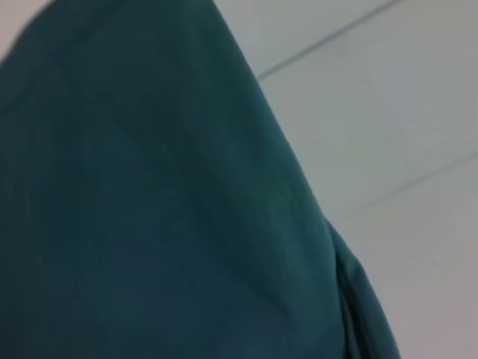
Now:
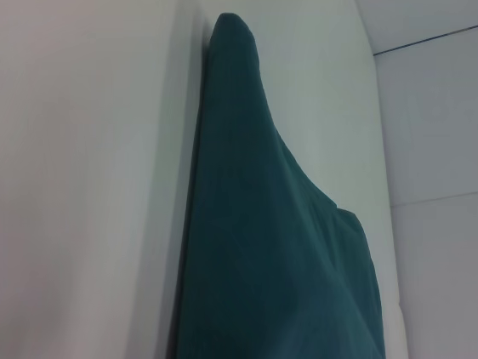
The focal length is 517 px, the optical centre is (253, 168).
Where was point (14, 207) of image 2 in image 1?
out of view
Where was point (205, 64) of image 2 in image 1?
out of view
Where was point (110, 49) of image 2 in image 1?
out of view
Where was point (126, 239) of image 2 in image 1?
out of view
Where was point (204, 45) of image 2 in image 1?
out of view
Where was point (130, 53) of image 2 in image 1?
out of view
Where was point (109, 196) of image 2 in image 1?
out of view
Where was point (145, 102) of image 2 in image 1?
out of view
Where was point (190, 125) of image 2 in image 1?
out of view
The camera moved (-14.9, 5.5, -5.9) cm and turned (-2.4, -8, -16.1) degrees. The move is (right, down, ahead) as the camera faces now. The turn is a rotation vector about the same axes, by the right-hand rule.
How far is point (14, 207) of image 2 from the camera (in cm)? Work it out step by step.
Match in image 1: out of view, so can't triangulate
Estimated depth: about 16.7 cm
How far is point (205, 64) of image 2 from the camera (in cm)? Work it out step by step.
Match in image 1: out of view, so can't triangulate
Estimated depth: about 32.5 cm
